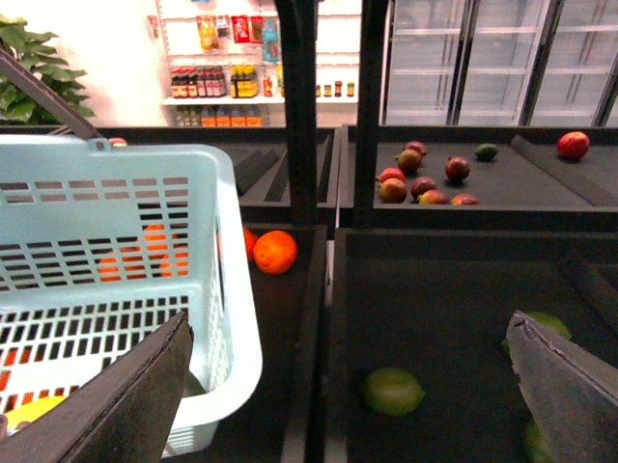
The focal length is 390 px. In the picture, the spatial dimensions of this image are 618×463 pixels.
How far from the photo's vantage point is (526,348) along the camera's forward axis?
9.1cm

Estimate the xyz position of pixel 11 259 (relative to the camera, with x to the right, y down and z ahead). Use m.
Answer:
(-0.335, 0.027, 0.427)

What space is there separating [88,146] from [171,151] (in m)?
0.076

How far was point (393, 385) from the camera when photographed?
20.51 inches

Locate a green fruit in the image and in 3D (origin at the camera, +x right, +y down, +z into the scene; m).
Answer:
(393,392), at (0.113, 0.210, 0.515)

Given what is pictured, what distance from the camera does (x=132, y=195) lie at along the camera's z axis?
40.2 centimetres

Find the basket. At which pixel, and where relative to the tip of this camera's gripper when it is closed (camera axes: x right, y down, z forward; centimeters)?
(228,290), offset (-6.4, 1.6, 16.8)

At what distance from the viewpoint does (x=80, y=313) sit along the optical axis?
45.3cm

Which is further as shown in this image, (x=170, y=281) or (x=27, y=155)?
(x=170, y=281)

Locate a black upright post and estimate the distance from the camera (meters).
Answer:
(300, 117), 0.638 meters

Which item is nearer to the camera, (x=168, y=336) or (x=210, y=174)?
(x=168, y=336)

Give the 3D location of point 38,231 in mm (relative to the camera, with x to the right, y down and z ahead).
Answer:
(-287, -6, 403)

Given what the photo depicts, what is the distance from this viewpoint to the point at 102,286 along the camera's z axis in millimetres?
464

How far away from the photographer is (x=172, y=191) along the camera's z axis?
1.349ft

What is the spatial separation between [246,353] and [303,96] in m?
0.499

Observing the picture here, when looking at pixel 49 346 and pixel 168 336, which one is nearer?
pixel 168 336

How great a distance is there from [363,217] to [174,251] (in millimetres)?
468

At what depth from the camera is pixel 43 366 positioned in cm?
40.3

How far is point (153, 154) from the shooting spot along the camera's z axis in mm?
383

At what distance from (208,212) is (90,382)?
1.209ft
